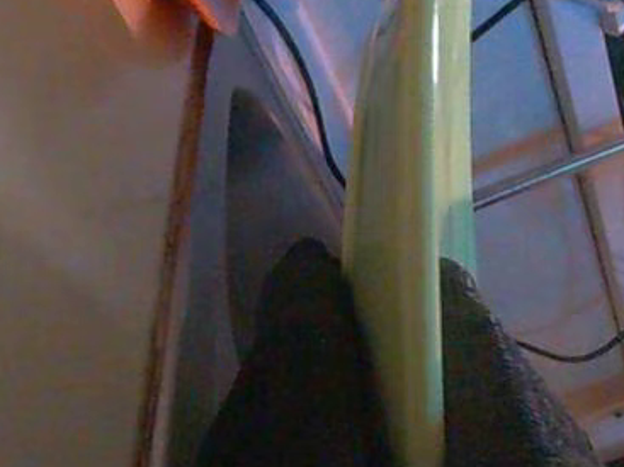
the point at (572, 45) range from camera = 0.511 metres.
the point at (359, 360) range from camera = 0.071 metres.
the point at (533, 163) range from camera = 0.585 metres.
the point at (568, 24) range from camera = 0.501 metres.
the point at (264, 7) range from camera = 0.473 metres.
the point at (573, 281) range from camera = 0.700 metres.
